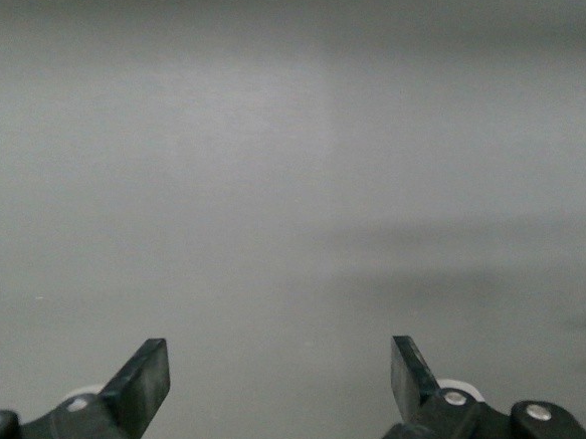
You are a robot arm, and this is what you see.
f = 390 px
What's the distance to the point at [519, 398] from the camera position?
(A) 55.0 centimeters
(B) 80.3 centimeters
A

What's the distance to the point at [291, 37] from the camera position?
(A) 48.9 centimeters
(B) 24.0 centimeters
A

What's the distance to the point at [530, 317] from the camera position?
(A) 52.9 centimeters
(B) 109.0 centimeters
A

What's the distance to the point at [209, 178] from the camera position?
(A) 30.3 centimeters
(B) 52.7 centimeters
B

What's the distance to the point at [182, 0] from the camera position?
(A) 23.6 centimeters
(B) 49.1 centimeters
(C) 101.9 centimeters
B

What's the distance to the point at [214, 127] from the camera position?
(A) 24.4 centimeters
(B) 51.5 centimeters
B

I want to know how far the point at [555, 427] is from the camera.
(A) 4.5 centimeters
(B) 9.0 centimeters
B

